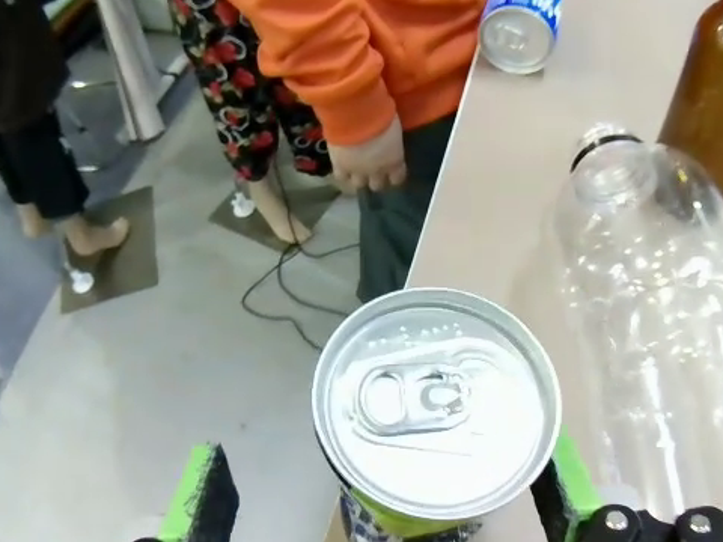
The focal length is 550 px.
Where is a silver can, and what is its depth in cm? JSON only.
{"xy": [437, 399], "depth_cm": 10.9}
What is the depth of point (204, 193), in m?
1.51
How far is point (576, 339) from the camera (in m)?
0.23
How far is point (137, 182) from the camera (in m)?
1.57
